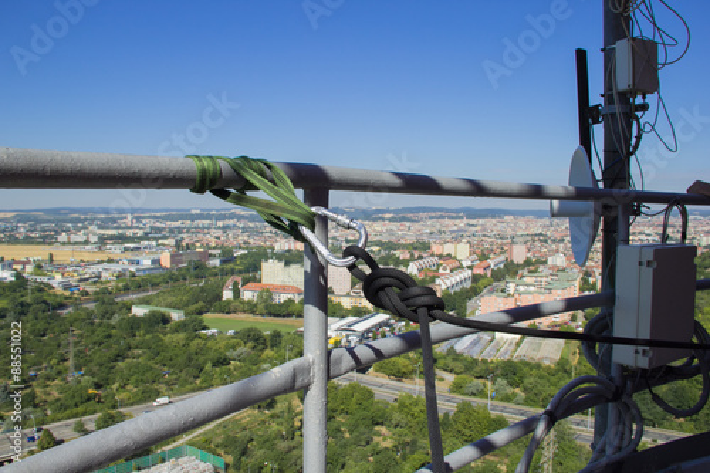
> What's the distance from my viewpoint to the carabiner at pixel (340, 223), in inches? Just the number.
39.2
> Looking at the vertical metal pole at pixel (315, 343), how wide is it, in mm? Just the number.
37
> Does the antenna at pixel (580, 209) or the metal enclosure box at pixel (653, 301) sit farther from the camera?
antenna
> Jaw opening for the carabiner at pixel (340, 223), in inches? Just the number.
3.0
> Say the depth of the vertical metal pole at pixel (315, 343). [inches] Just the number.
41.1
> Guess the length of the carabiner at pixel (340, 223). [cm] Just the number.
10.7
